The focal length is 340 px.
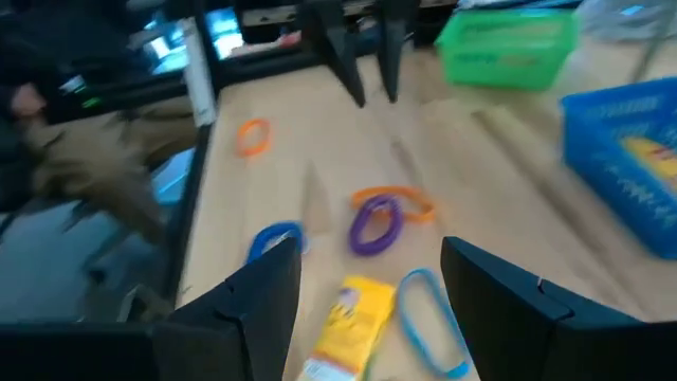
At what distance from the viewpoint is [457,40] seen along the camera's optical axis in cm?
49.3

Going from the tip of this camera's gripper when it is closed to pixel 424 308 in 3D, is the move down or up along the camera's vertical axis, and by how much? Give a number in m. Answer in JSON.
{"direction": "down", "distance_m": 0.065}

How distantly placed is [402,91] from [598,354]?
447mm

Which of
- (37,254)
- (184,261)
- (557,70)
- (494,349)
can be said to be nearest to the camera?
(494,349)

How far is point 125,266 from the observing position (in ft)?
4.450

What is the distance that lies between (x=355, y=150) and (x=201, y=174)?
0.179 metres

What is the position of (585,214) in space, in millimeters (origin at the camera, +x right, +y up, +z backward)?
(196, -20, -278)

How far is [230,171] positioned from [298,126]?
106 millimetres

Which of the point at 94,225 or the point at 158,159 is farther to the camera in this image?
the point at 94,225

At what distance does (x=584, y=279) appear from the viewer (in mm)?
238

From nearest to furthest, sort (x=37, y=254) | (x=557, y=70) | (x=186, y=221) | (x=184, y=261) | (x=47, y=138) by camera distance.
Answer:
(x=184, y=261), (x=186, y=221), (x=557, y=70), (x=47, y=138), (x=37, y=254)

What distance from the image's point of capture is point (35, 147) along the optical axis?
84.7cm

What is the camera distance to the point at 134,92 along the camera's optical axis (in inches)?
21.55

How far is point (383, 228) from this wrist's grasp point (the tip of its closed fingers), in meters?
0.190

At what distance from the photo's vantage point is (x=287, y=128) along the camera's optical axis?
440mm

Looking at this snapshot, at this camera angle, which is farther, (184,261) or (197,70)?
(197,70)

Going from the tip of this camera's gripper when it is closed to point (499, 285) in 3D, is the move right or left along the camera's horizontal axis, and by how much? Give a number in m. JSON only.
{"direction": "right", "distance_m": 0.023}

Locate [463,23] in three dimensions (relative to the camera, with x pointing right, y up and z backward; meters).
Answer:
(0.171, 0.240, -0.493)

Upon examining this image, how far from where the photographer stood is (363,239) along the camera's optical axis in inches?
11.49

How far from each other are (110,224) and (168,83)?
4.179ft

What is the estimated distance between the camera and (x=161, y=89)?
1.776 feet

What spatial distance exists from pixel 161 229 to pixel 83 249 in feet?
2.373

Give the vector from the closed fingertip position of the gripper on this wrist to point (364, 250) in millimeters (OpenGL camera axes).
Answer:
(4, -30, -166)

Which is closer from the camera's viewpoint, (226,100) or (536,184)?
(536,184)

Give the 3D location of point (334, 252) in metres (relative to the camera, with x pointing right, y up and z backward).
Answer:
(-0.009, -0.052, -0.286)

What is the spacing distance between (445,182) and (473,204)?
0.119 feet

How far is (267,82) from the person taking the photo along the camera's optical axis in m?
0.551
